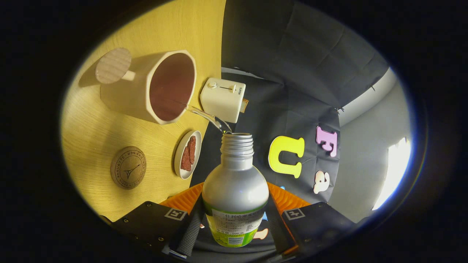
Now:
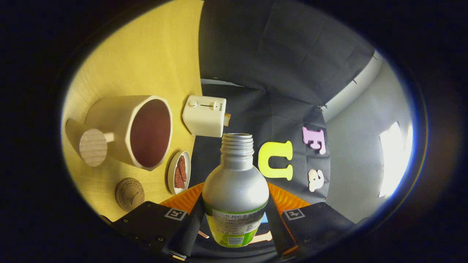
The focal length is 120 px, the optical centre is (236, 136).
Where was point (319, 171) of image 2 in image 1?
[327, 173]
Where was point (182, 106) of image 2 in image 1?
[201, 86]
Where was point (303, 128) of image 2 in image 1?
[318, 128]
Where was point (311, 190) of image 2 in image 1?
[315, 191]
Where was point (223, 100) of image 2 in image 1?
[243, 85]
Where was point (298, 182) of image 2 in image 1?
[304, 181]
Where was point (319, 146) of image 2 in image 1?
[330, 148]
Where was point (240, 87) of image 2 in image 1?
[259, 79]
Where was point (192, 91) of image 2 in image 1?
[213, 74]
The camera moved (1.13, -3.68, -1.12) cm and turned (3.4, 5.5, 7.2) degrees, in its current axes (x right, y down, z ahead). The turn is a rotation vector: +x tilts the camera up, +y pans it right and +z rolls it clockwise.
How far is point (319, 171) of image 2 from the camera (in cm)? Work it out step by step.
In image 1: (327, 173)
Lens distortion: too large to triangulate
Estimated depth ≈ 87.9 cm
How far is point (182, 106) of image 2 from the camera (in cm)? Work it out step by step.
In image 1: (201, 86)
Lens distortion: too large to triangulate
Estimated depth ≈ 42.2 cm
